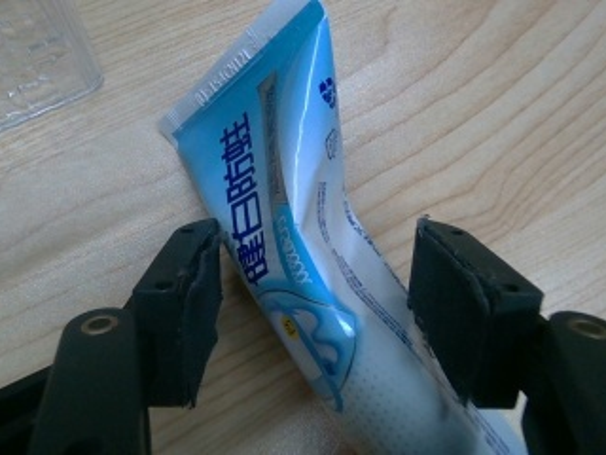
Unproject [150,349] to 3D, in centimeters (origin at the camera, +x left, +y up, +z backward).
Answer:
(2.5, -2.0, -6.6)

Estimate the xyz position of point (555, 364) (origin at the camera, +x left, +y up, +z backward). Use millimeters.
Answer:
(-37, -20, -62)

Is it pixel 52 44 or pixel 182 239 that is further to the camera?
pixel 52 44

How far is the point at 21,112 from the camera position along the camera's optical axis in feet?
0.366

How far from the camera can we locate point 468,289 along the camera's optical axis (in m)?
0.074

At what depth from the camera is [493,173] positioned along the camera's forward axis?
0.137 metres

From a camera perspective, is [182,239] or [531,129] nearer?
[182,239]

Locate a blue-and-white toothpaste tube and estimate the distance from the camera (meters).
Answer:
(292, 218), 0.085 meters

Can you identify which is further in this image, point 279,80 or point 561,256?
point 561,256

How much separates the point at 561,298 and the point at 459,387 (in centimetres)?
7.7

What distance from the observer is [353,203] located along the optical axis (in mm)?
127

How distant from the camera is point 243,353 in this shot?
112 millimetres

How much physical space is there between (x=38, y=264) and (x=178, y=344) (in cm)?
6.5

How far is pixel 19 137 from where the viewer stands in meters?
0.112

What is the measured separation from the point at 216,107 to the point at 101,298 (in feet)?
0.197

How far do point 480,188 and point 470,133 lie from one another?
0.019 metres

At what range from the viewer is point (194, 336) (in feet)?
0.240

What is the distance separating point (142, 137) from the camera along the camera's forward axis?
119mm
